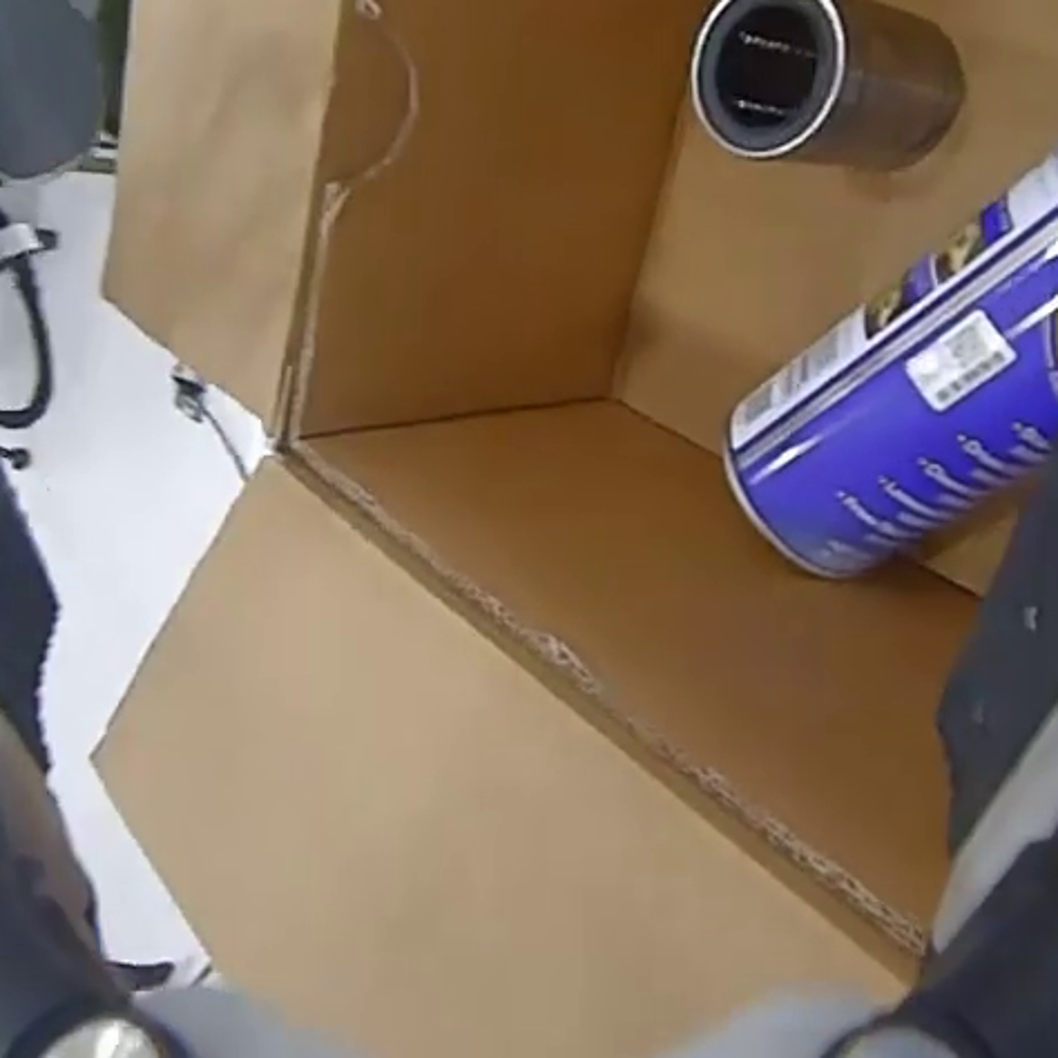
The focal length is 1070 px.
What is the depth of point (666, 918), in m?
0.23
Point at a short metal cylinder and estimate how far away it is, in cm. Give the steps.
Position in the image: (806, 72)
Opposite edges: (695, 57), (964, 84)
Size in pixels = √((964 − 695)² + (84 − 57)²) = 270 px
Actual size ≈ 8.4 cm
Distance from the camera = focal length × actual size / size in pixels = 1070 × 8.4 / 270 = 33.3 cm
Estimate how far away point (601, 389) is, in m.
0.44
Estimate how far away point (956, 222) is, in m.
0.33
